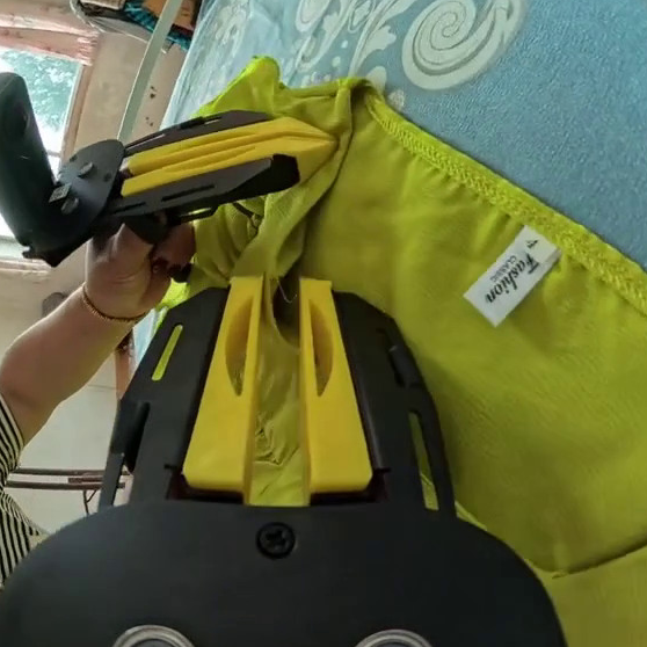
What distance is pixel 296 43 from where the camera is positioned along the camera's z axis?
24.9cm

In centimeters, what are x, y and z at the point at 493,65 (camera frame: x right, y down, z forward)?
(8.9, -12.1, 11.8)

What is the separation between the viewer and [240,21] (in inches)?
14.58

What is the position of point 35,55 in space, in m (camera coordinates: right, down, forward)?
(-2.530, -2.391, 1.505)

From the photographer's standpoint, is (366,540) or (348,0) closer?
(366,540)

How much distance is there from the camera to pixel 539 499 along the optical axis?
0.101 meters

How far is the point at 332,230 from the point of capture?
19.1cm

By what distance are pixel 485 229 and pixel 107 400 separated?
479.3 cm

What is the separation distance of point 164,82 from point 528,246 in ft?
11.291

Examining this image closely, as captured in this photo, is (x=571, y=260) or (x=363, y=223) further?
(x=363, y=223)

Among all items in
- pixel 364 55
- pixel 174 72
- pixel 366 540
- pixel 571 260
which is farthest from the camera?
pixel 174 72

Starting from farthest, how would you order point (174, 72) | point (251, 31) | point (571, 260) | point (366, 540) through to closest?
point (174, 72) → point (251, 31) → point (571, 260) → point (366, 540)

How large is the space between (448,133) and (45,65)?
12.220 ft

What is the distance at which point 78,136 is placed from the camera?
232.4cm

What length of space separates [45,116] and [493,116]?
3.937 meters

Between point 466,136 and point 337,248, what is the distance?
0.094m

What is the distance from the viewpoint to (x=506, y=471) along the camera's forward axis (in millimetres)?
113

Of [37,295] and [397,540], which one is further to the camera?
[37,295]

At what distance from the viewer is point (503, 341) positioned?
0.119 meters

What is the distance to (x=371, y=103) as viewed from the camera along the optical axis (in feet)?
0.575

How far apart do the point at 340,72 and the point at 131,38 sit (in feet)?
10.635

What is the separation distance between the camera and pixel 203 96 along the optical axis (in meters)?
0.464

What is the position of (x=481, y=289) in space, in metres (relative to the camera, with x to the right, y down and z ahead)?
(0.065, -0.013, 0.126)
